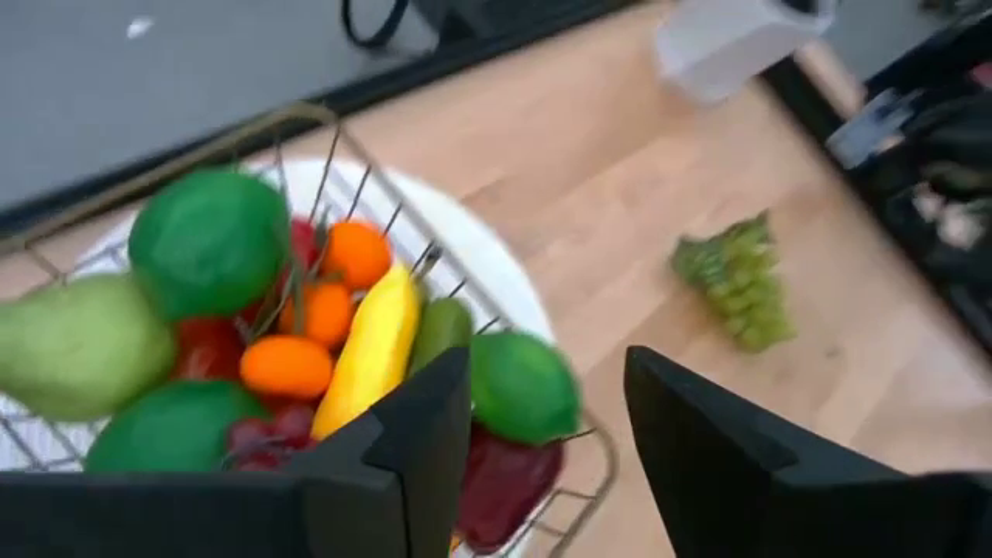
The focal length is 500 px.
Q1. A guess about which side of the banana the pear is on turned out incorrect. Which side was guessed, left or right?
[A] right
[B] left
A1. [A] right

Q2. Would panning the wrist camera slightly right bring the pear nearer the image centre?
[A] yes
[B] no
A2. [B] no

